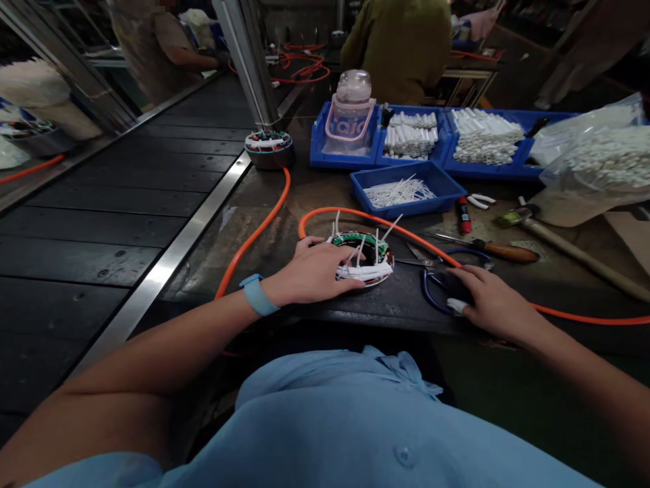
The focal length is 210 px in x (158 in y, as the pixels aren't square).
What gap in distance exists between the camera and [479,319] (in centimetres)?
27.2

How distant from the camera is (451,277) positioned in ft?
1.19

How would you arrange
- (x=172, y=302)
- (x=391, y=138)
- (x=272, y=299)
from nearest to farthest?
(x=272, y=299) < (x=172, y=302) < (x=391, y=138)

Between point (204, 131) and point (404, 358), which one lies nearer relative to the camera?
point (404, 358)

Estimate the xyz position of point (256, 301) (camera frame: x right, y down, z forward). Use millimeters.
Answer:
(-70, 79, 223)

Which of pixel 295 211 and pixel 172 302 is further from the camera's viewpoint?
pixel 295 211

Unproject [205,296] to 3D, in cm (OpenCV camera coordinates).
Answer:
(-19.7, 11.4, 36.3)

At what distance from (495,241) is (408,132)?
1.272 ft

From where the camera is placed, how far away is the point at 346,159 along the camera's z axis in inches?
20.00

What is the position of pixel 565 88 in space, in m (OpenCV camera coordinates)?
(2.063, -1.766, 1.713)

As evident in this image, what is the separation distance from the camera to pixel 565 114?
484 mm

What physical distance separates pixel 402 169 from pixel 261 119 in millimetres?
395

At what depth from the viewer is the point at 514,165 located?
0.46m

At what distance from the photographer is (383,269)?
289mm

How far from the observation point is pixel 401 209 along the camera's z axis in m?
0.39

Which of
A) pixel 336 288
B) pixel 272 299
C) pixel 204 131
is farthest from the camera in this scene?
pixel 204 131

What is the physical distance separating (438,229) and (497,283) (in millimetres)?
176

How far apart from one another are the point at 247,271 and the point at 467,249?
40.4cm

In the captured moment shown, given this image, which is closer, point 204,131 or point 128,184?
point 128,184

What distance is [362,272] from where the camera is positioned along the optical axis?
0.29 metres

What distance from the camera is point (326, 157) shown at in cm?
51.2

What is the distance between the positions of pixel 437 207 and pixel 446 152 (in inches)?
7.55

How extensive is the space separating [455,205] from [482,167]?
14.2cm
